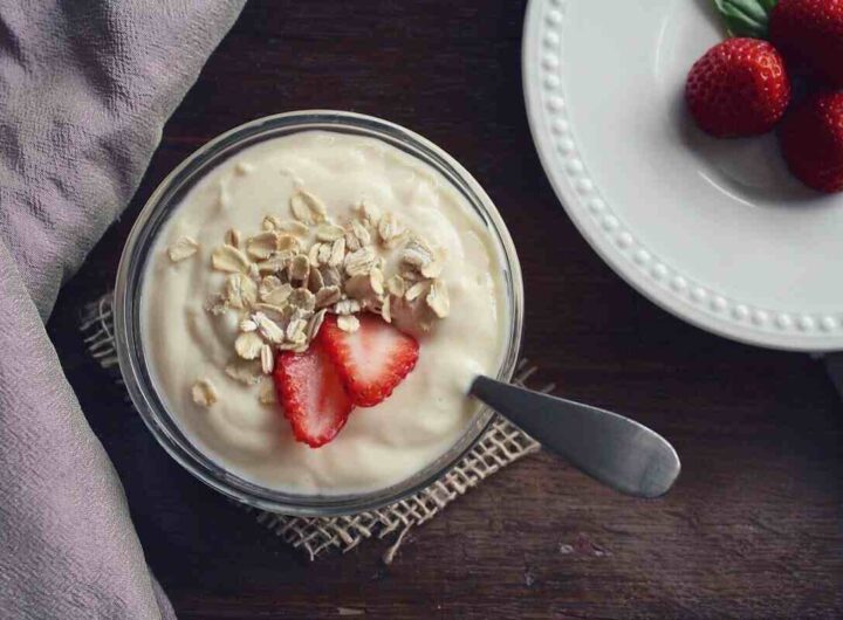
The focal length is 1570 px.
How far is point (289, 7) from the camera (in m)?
0.491
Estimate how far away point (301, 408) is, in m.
0.431
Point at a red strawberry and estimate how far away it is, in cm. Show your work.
Position in the image: (738, 88)
Endpoints: (692, 115), (783, 62)
Span in the image = √((783 - 692)² + (115 - 62)²) = 105 px
Actual span ≈ 3.2 cm
Depth = focal length × actual span / span in the image = 1570 × 3.2 / 105 = 47.8 cm
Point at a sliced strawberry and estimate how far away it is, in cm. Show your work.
Position in the image: (312, 395)
Endpoints: (297, 353), (327, 442)
Span in the image = √((327 - 297)² + (442 - 353)²) = 94 px
Actual span ≈ 2.6 cm
Depth = focal length × actual span / span in the image = 1570 × 2.6 / 94 = 43.4 cm
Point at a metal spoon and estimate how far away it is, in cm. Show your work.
Position in the image: (589, 438)
Endpoints: (472, 384), (676, 477)
Span in the image = √((676 - 472)² + (477 - 384)²) = 224 px
Actual span ≈ 6.0 cm
Depth = focal length × actual span / span in the image = 1570 × 6.0 / 224 = 42.1 cm
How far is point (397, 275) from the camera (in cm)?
43.6
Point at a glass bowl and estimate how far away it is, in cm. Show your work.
Position in the image: (136, 275)
Endpoints: (182, 465), (413, 135)
Span in the image = √((413 - 182)² + (465 - 135)²) = 403 px
Actual span ≈ 11.7 cm
Depth = focal length × actual span / span in the image = 1570 × 11.7 / 403 = 45.6 cm
